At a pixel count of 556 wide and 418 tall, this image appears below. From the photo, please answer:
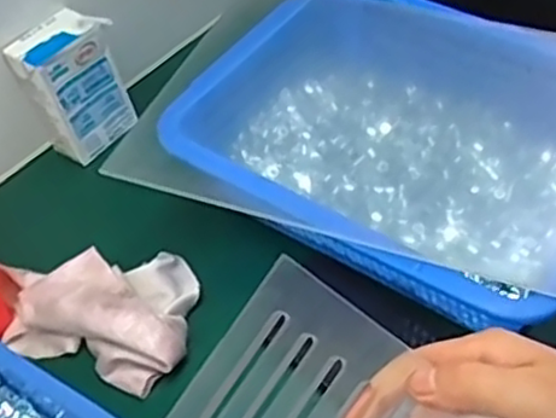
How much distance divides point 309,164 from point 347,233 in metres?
0.134

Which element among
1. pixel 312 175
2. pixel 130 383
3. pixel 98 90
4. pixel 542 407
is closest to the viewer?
pixel 542 407

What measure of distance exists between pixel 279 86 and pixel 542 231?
0.237m

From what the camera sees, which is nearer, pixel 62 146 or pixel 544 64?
pixel 544 64

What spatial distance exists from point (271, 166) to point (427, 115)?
0.127 m

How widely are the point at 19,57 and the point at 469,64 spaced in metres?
0.342

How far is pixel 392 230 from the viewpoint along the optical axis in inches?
21.60

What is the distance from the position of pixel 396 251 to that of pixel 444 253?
8.9cm

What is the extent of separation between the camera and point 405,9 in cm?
60.9

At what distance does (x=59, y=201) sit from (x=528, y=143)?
1.368ft

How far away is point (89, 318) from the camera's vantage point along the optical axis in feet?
1.770

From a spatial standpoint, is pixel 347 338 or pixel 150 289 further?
pixel 150 289

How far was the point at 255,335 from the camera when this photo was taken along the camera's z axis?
0.394m

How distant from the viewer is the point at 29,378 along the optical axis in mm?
500

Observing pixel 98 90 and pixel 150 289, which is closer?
pixel 150 289

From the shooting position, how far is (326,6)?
0.635m

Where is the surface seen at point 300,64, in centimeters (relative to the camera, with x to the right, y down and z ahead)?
(2.0, -12.2, 66.4)

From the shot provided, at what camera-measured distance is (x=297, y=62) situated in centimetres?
66.2

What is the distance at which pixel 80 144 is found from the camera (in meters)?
0.670

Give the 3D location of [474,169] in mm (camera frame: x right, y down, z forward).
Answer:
(149, -30, 583)

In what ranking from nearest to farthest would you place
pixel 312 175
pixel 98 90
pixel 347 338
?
pixel 347 338, pixel 312 175, pixel 98 90

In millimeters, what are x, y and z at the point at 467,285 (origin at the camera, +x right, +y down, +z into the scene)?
(107, 44, 435)

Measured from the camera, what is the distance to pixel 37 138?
676mm
